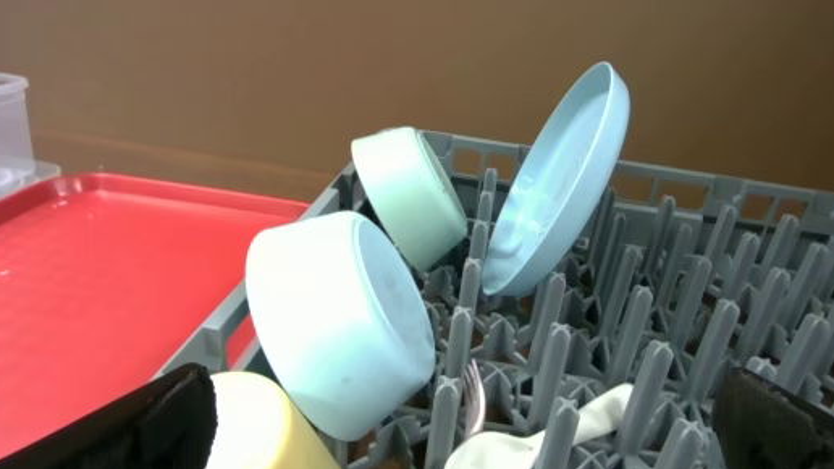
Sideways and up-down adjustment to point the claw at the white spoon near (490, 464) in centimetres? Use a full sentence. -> Before approaching the white spoon near (490, 464), the arm must first move 1.1 cm to the right and 14.8 cm down.
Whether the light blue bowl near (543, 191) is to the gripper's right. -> yep
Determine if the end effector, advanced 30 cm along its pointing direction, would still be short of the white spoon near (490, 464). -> nope
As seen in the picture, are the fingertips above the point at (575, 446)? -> Yep.
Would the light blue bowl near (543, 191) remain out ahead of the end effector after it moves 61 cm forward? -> nope
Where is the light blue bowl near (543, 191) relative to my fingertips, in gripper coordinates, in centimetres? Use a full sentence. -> In the gripper frame, the offset from the fingertips to the light blue bowl near (543, 191) is 6.0 cm to the right, 9.8 cm down and 31.2 cm forward.
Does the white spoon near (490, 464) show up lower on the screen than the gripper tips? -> Yep.
